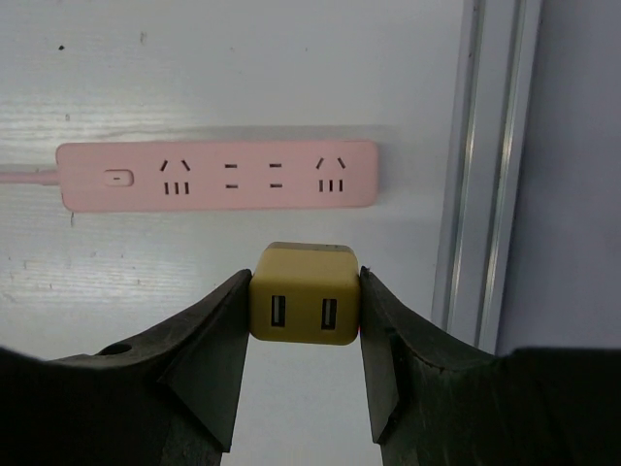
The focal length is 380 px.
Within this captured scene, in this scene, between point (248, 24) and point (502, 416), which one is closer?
point (502, 416)

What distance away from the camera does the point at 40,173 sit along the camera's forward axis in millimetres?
262

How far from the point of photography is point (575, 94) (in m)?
0.264

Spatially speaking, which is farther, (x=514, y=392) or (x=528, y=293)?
(x=528, y=293)

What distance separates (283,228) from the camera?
0.913ft

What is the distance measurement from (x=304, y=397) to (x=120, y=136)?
0.241m

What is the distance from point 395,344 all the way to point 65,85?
0.920 ft

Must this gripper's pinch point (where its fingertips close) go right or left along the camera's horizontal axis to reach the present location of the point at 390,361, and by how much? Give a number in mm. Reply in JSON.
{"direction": "right", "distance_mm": 20}

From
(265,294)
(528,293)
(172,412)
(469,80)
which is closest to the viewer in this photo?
(172,412)

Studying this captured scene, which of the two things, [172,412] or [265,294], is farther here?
[265,294]

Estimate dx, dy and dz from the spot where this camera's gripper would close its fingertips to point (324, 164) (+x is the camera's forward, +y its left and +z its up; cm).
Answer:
(9.3, -0.9, 6.1)

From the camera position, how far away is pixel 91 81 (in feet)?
0.825

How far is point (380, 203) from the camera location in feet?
0.911

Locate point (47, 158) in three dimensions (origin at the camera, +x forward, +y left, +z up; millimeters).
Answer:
(260, 187, 50)

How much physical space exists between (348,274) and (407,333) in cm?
5.6

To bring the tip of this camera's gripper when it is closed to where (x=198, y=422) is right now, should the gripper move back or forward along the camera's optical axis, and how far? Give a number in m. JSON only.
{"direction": "back", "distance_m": 0.066}

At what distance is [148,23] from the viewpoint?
0.246 m

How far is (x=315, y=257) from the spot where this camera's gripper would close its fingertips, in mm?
9

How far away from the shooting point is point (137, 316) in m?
0.287

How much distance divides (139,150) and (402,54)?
0.184 metres

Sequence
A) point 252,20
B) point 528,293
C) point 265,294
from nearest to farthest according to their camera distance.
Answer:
point 265,294
point 252,20
point 528,293

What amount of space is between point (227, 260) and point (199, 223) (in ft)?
0.110

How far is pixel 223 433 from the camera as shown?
0.104 metres

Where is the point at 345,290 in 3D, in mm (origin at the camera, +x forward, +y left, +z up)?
(132, -10, -21)

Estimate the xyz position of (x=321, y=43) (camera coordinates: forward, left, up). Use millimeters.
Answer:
(253, -2, 126)

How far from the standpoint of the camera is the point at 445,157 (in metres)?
0.274

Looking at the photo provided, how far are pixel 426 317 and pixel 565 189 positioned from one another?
0.452ft
